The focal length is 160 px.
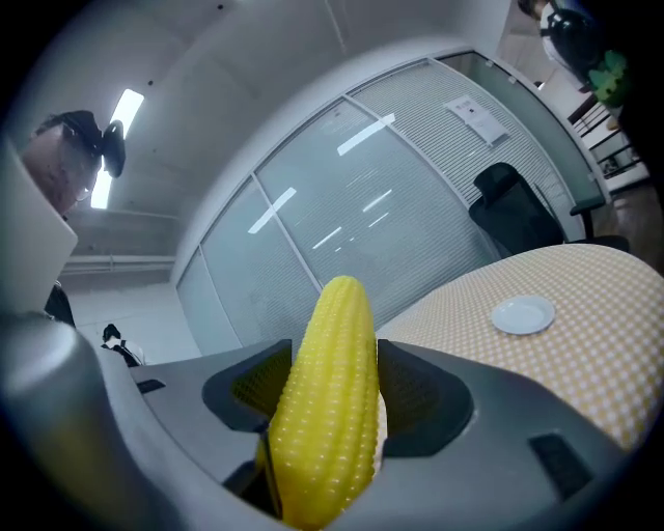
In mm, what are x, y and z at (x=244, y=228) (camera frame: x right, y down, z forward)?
(-804, -335, 1296)

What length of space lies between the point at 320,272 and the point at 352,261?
234mm

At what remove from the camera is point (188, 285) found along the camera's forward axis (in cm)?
170.8

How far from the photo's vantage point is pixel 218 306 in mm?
1462

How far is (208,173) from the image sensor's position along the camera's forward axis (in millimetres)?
1463

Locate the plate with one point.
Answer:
(522, 313)

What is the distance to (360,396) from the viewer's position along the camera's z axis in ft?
0.213

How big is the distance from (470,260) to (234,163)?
7.330 ft

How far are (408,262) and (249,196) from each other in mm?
1424

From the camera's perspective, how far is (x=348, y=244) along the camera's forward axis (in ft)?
3.300

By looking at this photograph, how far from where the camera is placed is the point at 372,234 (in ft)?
3.132

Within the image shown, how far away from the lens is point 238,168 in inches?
52.23

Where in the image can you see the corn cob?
(326,394)

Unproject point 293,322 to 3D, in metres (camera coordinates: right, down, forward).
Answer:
(-0.305, 0.433, 1.144)

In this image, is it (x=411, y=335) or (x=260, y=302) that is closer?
(x=411, y=335)

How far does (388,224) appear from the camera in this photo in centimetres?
92.3

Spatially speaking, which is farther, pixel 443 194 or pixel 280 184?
pixel 280 184

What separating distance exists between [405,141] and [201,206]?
223.1cm

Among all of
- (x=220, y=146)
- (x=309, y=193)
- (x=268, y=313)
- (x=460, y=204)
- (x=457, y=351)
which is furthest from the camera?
(x=220, y=146)
